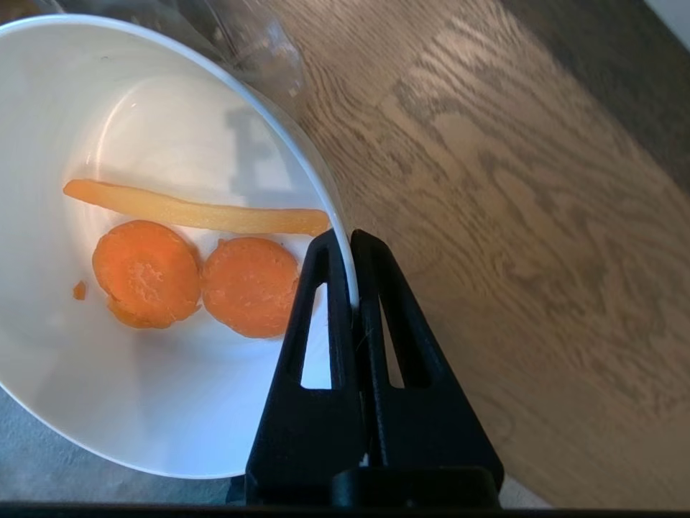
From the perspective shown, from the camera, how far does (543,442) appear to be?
2.295ft

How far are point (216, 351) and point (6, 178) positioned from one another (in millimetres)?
83

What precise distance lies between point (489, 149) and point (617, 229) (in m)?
0.186

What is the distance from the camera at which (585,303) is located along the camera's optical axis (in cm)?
60.7

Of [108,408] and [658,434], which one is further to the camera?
[658,434]

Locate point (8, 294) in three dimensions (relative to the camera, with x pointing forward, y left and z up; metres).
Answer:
(0.130, 0.101, -0.011)

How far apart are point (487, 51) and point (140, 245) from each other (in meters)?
0.457

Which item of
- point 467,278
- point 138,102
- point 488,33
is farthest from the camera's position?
point 467,278

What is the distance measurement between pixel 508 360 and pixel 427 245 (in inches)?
8.16

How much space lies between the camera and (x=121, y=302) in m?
0.148

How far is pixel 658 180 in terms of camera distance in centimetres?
54.3

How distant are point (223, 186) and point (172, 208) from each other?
0.67 inches

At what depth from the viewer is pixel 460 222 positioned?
561 millimetres

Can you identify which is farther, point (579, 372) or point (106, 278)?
point (579, 372)

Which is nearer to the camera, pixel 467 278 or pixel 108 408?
pixel 108 408

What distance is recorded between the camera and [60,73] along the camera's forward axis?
10.9 cm

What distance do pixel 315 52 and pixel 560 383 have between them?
1.762 feet

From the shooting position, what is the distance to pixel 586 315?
61.4cm

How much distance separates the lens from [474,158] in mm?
532

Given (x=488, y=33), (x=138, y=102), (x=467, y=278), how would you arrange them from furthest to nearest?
1. (x=467, y=278)
2. (x=488, y=33)
3. (x=138, y=102)

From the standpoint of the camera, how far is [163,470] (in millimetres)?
128

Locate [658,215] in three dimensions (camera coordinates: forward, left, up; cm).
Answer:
(56.0, -36.2, 5.0)

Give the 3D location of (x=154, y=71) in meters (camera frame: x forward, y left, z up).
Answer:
(0.124, 0.053, 0.052)
